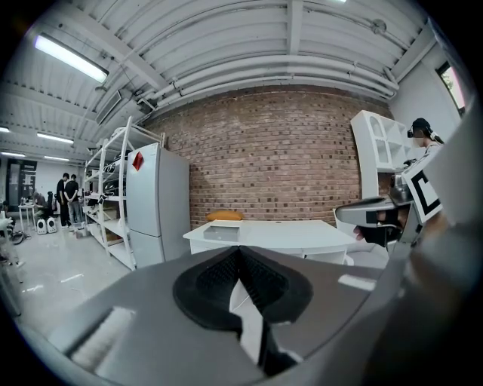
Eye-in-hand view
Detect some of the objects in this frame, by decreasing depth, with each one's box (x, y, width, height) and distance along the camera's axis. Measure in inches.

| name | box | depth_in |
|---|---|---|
| orange cushion | [206, 210, 38, 12] | 47.6 |
| grey refrigerator | [126, 143, 64, 125] | 35.6 |

